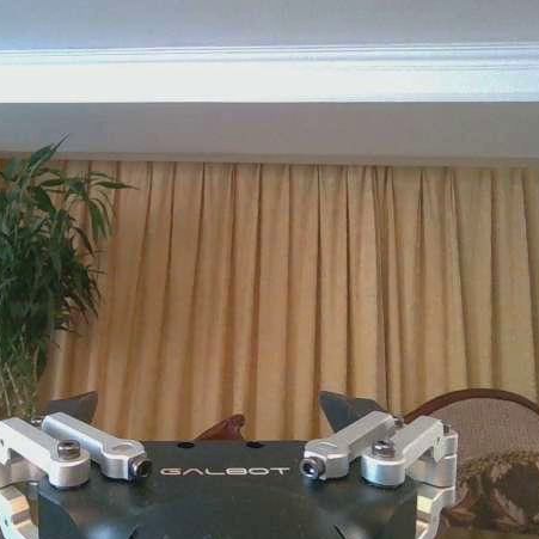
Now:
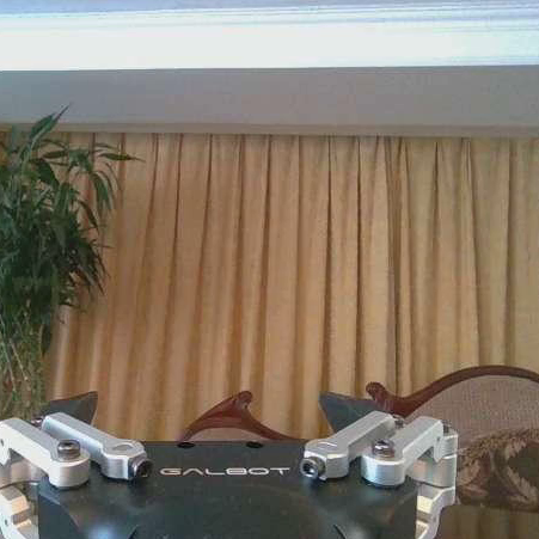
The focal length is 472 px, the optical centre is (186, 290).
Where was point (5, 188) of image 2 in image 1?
[3, 215]
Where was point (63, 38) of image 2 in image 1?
[62, 73]
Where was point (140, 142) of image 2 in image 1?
[135, 171]
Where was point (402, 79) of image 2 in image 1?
[385, 113]
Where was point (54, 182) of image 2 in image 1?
[51, 209]
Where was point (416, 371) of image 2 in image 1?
[406, 394]
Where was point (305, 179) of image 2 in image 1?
[295, 207]
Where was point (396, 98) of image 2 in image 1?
[380, 131]
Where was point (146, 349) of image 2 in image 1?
[140, 373]
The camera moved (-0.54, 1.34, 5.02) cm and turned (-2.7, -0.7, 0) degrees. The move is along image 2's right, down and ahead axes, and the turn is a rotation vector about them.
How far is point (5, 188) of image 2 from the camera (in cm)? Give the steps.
Match in image 1: (3, 215)
Lens distortion: small
Without the rotation = (3, 215) rotated by (2.7, 0.7, 0) degrees = (8, 192)
Shift in y = 192 - 188 = 4 px, too small to triangulate
Estimated depth: about 206.3 cm
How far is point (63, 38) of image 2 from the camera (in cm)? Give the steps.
Match in image 1: (62, 73)
Lens distortion: small
Without the rotation = (62, 73) rotated by (2.7, 0.7, 0) degrees = (65, 46)
Shift in y = 46 - 38 = 8 px, too small to triangulate
Estimated depth: about 213.5 cm
